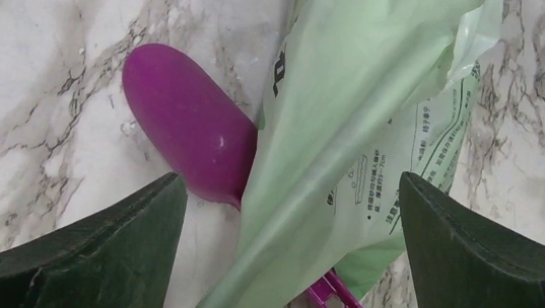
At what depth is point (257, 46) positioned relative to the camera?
32.1 centimetres

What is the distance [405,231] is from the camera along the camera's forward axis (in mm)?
136

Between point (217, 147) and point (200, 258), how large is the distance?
0.263 ft

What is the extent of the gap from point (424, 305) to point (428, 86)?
73 millimetres

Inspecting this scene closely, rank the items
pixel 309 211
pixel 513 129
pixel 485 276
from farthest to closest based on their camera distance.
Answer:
pixel 513 129, pixel 309 211, pixel 485 276

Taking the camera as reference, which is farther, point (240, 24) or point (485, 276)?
point (240, 24)

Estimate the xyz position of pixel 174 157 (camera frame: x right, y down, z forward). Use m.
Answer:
(-0.061, 0.002, 0.285)

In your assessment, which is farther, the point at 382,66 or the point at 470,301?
the point at 382,66

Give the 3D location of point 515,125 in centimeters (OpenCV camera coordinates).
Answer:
(20.5, -2.4, 35.2)

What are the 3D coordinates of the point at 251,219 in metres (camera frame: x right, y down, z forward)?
(-0.006, 0.020, 0.136)

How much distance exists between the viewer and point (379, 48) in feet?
0.513

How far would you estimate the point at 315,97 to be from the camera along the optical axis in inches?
5.83

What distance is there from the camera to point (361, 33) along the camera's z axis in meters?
0.158

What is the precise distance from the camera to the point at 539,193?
1.147ft

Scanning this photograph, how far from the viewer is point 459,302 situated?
89 mm

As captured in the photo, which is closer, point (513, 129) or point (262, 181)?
point (262, 181)

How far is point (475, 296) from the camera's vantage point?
0.263ft

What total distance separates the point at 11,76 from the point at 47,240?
0.242 m

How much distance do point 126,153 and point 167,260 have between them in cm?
18.0

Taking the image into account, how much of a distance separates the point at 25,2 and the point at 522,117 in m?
0.385

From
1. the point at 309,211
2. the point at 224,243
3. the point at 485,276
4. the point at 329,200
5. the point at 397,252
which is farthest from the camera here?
the point at 224,243

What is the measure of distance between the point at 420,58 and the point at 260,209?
0.240ft

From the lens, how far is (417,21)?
156 millimetres
